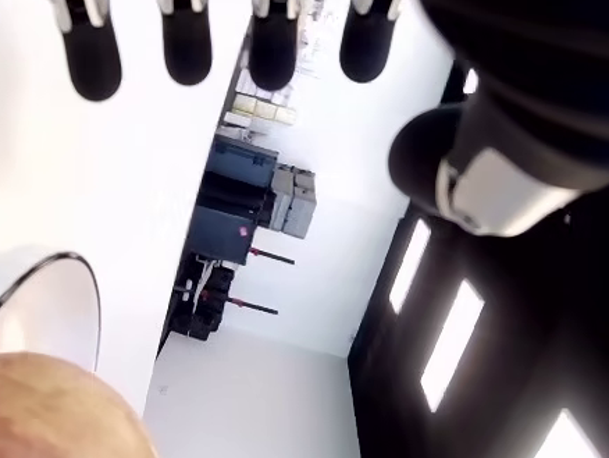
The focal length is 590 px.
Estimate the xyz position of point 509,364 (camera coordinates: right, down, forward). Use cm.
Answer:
(110.4, 72.3, 291.0)

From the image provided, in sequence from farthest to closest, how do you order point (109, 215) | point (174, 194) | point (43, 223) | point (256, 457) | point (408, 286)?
point (408, 286)
point (256, 457)
point (174, 194)
point (109, 215)
point (43, 223)

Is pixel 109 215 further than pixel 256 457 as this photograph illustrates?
No

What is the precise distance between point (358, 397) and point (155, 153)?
3.970m

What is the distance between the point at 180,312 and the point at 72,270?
398.9 cm

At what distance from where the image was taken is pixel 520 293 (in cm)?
297.0

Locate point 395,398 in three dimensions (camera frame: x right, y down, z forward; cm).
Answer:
(62.3, 114.7, 379.0)

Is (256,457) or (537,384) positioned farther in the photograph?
(256,457)

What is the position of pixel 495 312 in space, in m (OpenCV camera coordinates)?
(1.079, 0.470, 3.125)

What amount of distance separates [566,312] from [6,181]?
112.12 inches

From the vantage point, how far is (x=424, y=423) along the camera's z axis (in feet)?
11.188

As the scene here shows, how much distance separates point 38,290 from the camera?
0.165m

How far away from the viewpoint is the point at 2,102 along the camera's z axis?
0.486 feet

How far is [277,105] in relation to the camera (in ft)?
13.109

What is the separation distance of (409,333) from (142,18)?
12.556 ft

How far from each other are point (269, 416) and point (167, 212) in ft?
10.794

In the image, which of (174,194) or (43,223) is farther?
(174,194)

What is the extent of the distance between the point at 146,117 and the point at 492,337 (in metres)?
3.054

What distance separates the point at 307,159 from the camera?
414.9 cm

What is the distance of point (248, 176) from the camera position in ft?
12.390

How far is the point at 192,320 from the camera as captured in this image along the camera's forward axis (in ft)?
13.425

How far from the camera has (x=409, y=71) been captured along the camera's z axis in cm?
391.8

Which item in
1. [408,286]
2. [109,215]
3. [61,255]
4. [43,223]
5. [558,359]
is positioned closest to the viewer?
[61,255]
